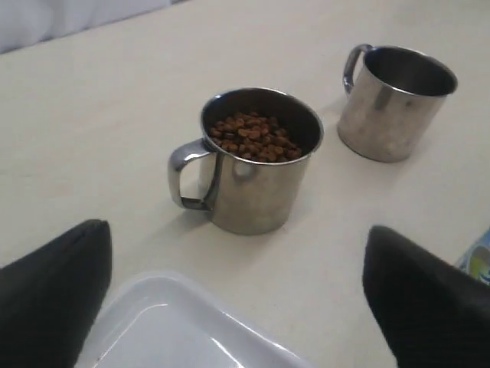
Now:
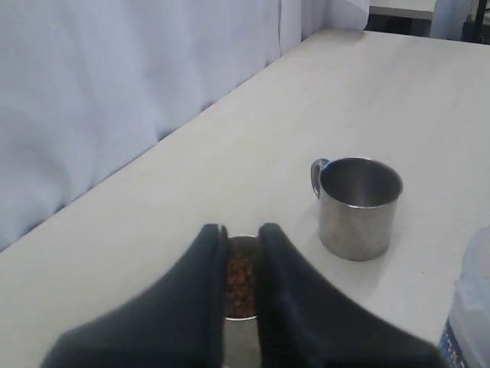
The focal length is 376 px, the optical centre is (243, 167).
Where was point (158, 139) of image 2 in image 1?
[171, 0]
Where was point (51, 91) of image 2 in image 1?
out of view
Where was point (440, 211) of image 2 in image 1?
[472, 135]
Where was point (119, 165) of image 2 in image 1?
[122, 13]
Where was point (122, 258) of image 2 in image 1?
[112, 103]
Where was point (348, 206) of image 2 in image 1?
[392, 89]
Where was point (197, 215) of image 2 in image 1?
[204, 82]
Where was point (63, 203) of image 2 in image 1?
[51, 36]
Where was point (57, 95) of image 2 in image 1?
out of view
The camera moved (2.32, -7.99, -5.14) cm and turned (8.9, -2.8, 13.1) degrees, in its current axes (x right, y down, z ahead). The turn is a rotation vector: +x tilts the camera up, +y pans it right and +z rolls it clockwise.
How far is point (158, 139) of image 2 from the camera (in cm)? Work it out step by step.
Same point in image 1: (171, 0)
Lens distortion: small
Without the rotation = (171, 0) rotated by (-8.9, 2.8, -13.1) degrees = (166, 84)
Parallax in y = 84 - 139 = -55 px
Pixels from centre = 84 - 167 = -83 px
Depth = (focal length · move down - pixels from centre · move ahead) / parallax = (376 · (-7.99) - (-83) · (-5.14)) / (-55) = (-3004.24 - 426.62) / (-55) = -3430.86 / (-55) = 62.4 cm
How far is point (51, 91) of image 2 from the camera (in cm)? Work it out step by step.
Same point in image 1: out of view, so can't triangulate
Depth ≈ 45.7 cm
